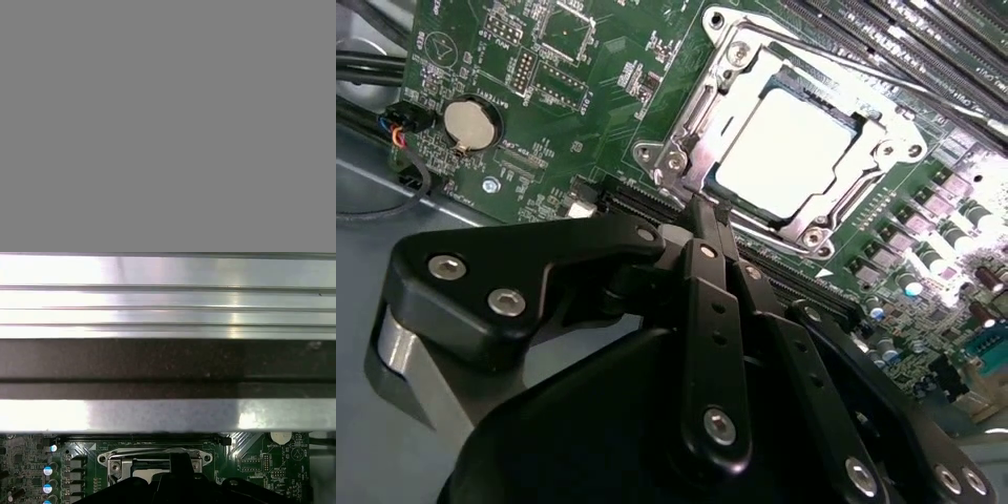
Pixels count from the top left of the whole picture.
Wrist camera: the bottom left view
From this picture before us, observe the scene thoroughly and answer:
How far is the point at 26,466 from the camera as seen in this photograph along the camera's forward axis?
183 millimetres

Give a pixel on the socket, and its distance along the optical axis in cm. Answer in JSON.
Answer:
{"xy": [151, 459], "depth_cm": 18.1}

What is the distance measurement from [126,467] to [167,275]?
0.627 feet

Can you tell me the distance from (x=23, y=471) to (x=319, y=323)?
32.4 cm

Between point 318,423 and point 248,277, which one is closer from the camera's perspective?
point 318,423

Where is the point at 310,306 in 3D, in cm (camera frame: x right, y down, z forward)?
(15.2, -7.8, 21.9)

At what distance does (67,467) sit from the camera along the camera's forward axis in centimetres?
18.4

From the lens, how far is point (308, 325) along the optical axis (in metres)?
0.218

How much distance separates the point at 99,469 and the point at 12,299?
0.631 ft

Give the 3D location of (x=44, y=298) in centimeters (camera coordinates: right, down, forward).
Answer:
(-12.7, -8.4, 21.1)

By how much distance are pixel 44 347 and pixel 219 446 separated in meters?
0.179

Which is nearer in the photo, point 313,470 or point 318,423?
point 318,423

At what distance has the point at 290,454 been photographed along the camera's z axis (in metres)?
0.191

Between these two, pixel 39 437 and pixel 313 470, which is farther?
pixel 313 470

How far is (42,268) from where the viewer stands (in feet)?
0.693

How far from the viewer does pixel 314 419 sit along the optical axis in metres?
0.042

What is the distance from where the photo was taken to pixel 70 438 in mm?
184

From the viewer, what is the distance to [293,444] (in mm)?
191
